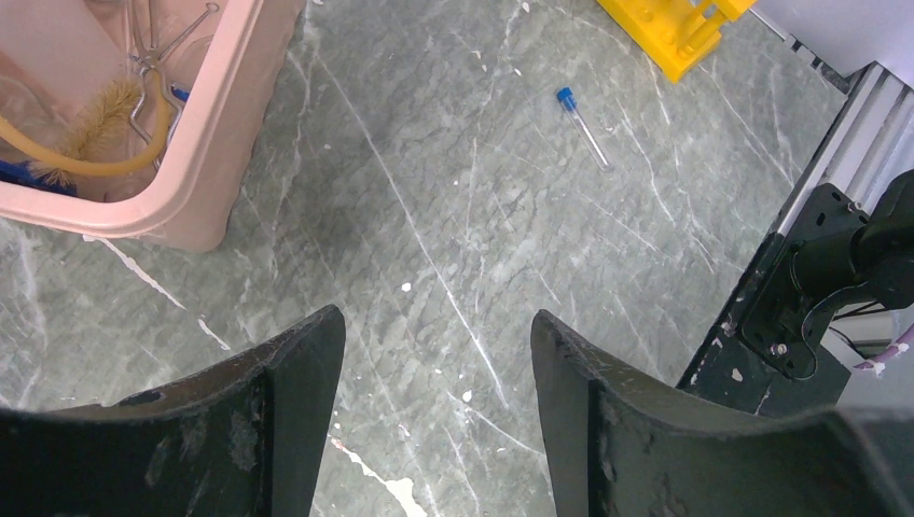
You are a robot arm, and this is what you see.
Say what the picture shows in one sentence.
A gripper is held above a work surface with a small blue-capped tube, part of a yellow rack, and a pink tub of lab-style tools.
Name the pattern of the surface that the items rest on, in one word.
Marble
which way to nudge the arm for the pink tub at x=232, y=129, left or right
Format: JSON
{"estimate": "left"}
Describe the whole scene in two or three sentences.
A grey, marble-patterned surface with white veins is seen from above, with two dark gripper fingers at the bottom edge. A pink tub at the upper left holds a bristled brush, a yellowish tube and a metal scissor-like tool, while a thin clear tube with a blue cap lies on the surface near a yellow rack. Metal framing and black robotic hardware are visible on the right.
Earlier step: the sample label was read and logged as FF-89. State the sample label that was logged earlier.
The logged sample label was FF-89.
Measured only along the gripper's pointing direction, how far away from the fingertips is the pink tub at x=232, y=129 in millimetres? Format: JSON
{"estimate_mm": 155}
